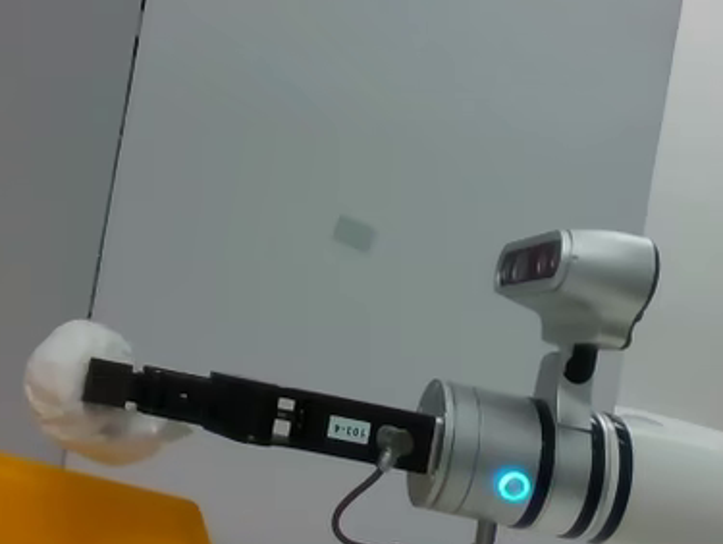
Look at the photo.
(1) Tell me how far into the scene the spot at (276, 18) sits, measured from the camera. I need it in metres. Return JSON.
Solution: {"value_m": 0.883}
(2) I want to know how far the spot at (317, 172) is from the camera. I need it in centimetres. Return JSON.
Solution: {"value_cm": 87.5}
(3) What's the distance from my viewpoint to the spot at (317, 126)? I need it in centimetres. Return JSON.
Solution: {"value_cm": 87.5}
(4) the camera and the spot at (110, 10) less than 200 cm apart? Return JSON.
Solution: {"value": true}
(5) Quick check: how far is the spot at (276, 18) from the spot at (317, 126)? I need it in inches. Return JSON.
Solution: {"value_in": 3.5}
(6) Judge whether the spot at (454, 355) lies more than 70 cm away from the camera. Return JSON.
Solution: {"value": true}
